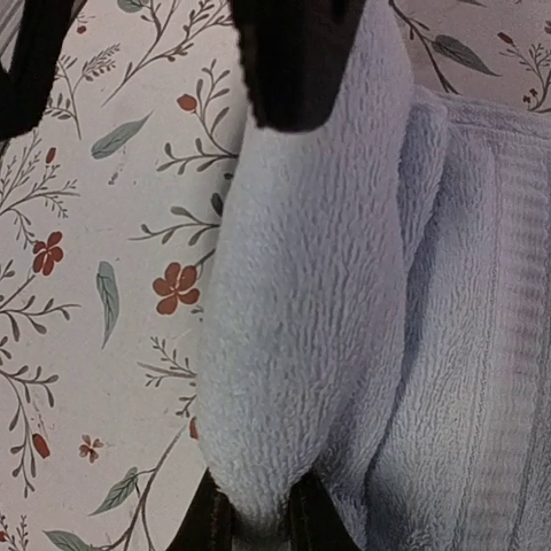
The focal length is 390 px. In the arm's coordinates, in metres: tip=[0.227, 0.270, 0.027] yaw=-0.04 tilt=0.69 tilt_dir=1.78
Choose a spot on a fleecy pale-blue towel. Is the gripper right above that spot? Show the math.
Fleecy pale-blue towel: at (413, 321)
Spot straight below the gripper: (275, 454)
Error right in the image ≈ 0.043 m
Error up in the image ≈ 0.039 m
Image right, in the arm's axes = (cos(yaw), sin(yaw)) = (cos(-0.04), sin(-0.04)) = (0.999, -0.040)
Image up, in the arm's axes = (-sin(yaw), cos(yaw)) = (0.040, 0.999)
Move = error right × image right + error up × image up = 0.043 × (0.999, -0.040) + 0.039 × (0.040, 0.999) = (0.045, 0.037) m
Target = tip + move = (0.227, 0.270) + (0.045, 0.037) = (0.272, 0.307) m
Distance to move = √(0.045² + 0.037²) = 0.058 m
Lined up (within 0.02 m)? 0.058 ≥ 0.02, so no
